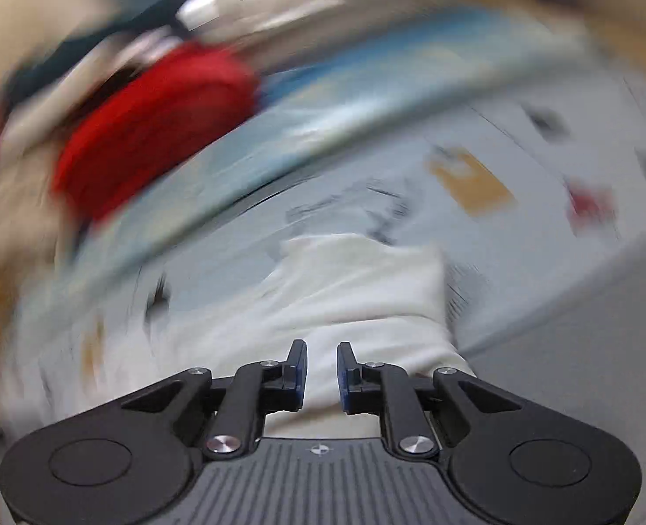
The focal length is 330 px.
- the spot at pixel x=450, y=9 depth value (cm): 82
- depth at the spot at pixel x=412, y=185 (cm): 38
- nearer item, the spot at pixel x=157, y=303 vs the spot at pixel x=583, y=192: spot at pixel x=583, y=192
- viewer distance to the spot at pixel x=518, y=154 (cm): 34
